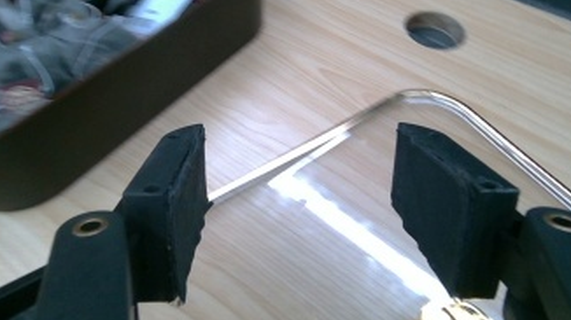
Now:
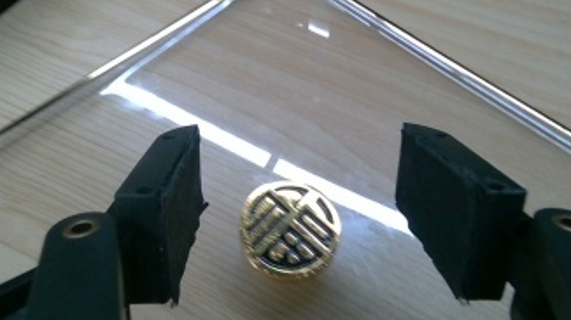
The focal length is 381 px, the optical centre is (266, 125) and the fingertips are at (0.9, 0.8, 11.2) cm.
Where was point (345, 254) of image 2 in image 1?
out of view
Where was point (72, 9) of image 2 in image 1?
[250, 92]
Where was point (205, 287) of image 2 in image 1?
out of view
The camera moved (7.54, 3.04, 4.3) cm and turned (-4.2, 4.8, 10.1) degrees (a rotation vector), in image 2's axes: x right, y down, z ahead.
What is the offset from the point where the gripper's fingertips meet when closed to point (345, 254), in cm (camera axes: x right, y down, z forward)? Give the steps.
In image 1: out of view, so can't triangulate
Depth by eye ≈ 14.8 cm
Right of the camera = (x − centre x) × depth ÷ focal length = (345 − 266) × 14.8 ÷ 381 = 3.1 cm
Down from the camera = (y − centre y) × depth ÷ focal length = (254 − 125) × 14.8 ÷ 381 = 5.0 cm
Offset = (right, down, depth) − fingertips = (3.1, 5.0, 14.8) − (0.9, 0.8, 11.2) = (2.2, 4.2, 3.6) cm
Between the fingers? no
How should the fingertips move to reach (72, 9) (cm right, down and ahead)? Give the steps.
In image 1: (250, 92)
Lens distortion: small
Without the rotation = (250, 92) rotated by (4.2, -4.8, -10.1) degrees = (210, 70)
Disparity in x = 210 − 72 = 138 px
Pixels from centre = 210 − 266 = -56 px
Depth = (focal length × move right − pixels from centre × move ahead) ÷ disparity = (381 × 7.54 − (-56) × 4.3) ÷ 138 = (2872.74 − (-240.8)) ÷ 138 = 3113.54 ÷ 138 = 22.6 cm
Right of the camera = (x − centre x) × depth ÷ focal length = (72 − 266) × 22.6 ÷ 381 = -11.5 cm
Down from the camera = (y − centre y) × depth ÷ focal length = (9 − 125) × 22.6 ÷ 381 = -6.9 cm
Offset = (right, down, depth) − fingertips = (-11.5, -6.9, 22.6) − (0.9, 0.8, 11.2) = (-12.4, -7.7, 11.4) cm
Between the fingers? no
